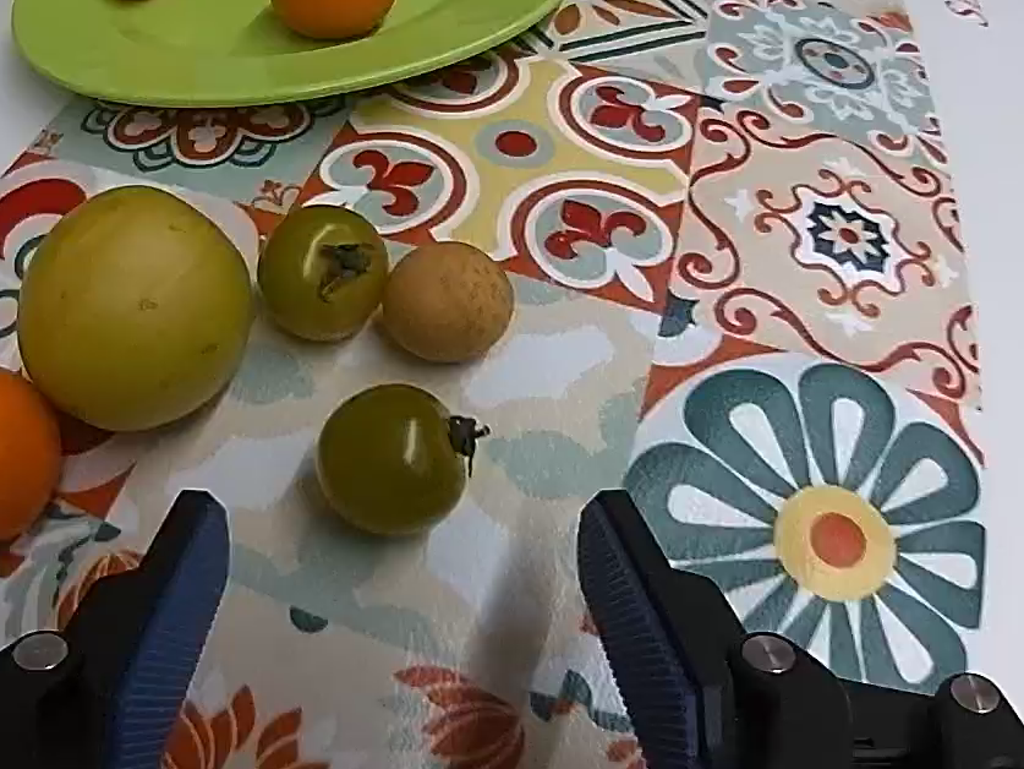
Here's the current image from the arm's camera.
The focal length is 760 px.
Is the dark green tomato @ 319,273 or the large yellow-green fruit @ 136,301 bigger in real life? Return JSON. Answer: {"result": "large yellow-green fruit"}
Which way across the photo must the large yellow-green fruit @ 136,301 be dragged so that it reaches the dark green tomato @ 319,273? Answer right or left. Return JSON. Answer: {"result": "right"}
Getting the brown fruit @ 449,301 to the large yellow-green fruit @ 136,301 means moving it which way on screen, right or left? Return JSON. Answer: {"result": "left"}
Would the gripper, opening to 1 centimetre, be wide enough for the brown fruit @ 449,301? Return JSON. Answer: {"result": false}
